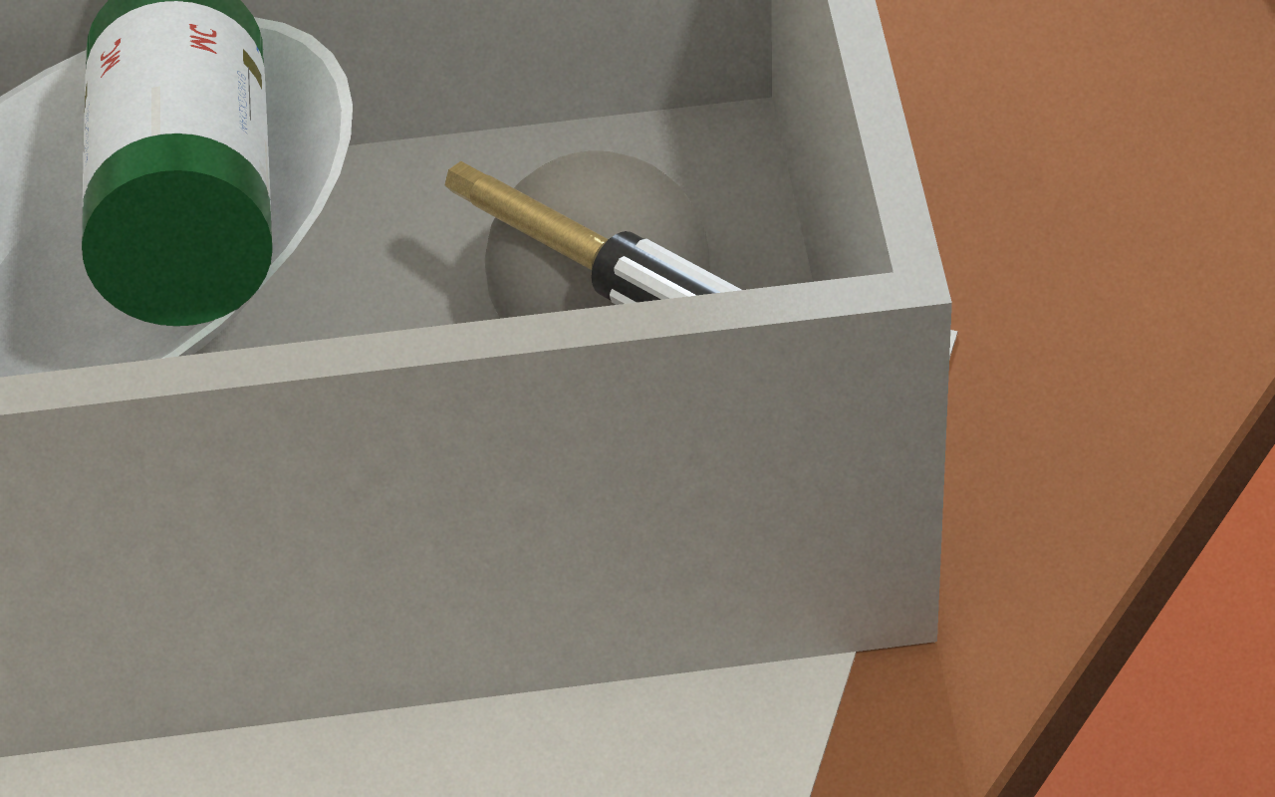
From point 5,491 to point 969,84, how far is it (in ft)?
1.09

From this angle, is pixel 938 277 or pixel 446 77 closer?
pixel 938 277

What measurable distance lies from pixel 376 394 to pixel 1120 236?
26.2 centimetres

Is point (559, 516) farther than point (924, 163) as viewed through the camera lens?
No

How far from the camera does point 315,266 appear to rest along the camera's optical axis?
1018mm

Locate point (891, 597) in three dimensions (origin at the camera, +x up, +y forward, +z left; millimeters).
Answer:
(-47, 918, -60)

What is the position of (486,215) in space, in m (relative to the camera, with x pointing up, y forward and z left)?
(0.049, 1.029, 0.040)

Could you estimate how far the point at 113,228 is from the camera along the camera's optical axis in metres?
0.87

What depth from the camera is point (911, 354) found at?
85.4cm

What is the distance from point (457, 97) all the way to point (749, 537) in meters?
0.20

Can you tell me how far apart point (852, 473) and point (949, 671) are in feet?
0.24

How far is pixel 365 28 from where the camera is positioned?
1.02m

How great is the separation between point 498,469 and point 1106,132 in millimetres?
257

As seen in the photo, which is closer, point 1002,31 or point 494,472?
point 494,472

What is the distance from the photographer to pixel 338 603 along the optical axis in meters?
0.89

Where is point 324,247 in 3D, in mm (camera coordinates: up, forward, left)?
(40, 1023, 83)

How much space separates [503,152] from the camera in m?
1.04

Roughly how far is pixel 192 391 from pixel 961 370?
0.24 m

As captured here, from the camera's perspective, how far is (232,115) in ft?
2.91

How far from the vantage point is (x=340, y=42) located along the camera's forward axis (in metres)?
1.02

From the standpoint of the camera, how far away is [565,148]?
1.04m
